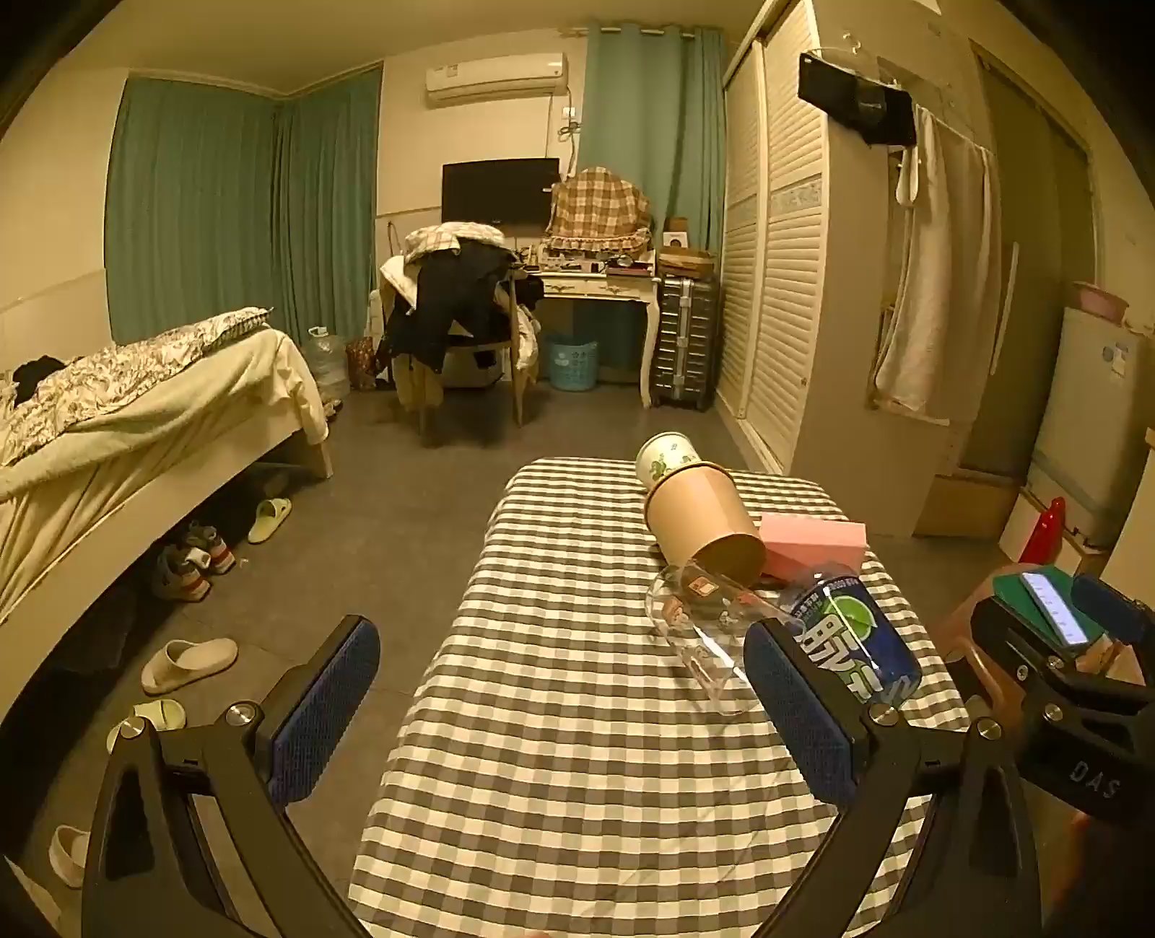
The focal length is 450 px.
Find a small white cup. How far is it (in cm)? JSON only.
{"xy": [668, 451], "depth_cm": 43.6}
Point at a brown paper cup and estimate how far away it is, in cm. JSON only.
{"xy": [695, 512], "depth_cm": 32.0}
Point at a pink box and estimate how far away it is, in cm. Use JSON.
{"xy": [800, 542], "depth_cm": 31.9}
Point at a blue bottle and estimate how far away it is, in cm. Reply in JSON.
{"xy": [848, 636], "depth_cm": 21.1}
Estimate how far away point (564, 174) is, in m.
2.131
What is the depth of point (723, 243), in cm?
216.0
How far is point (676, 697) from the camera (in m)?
0.250
